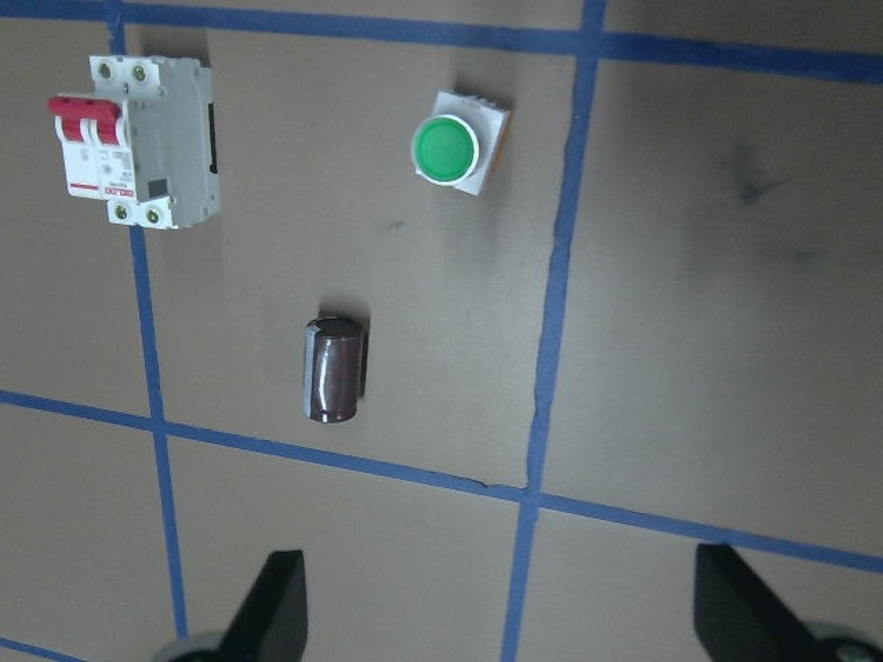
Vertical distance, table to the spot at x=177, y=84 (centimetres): 2.9
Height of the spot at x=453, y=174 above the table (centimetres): 6.1
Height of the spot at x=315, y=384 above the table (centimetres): 2.7
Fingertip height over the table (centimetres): 18.0
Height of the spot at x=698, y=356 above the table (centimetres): 0.0
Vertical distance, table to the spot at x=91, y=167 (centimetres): 6.5
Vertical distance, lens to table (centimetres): 31.0
